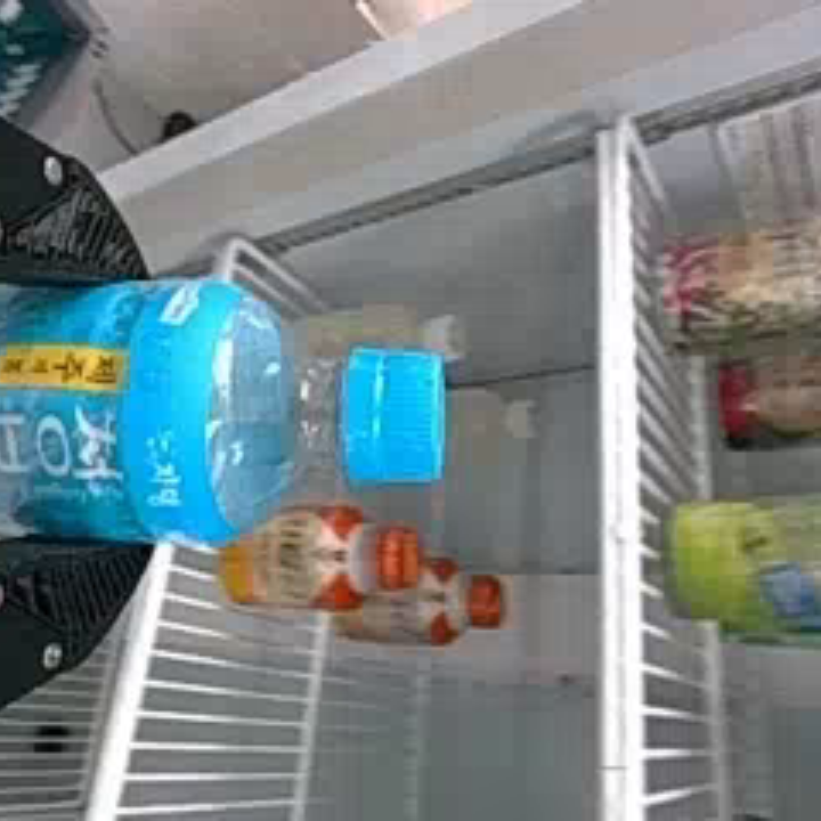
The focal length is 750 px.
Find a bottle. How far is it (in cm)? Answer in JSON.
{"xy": [118, 412], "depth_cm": 15.2}
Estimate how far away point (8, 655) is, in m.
0.14
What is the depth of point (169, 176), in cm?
49.8
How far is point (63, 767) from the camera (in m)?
0.85
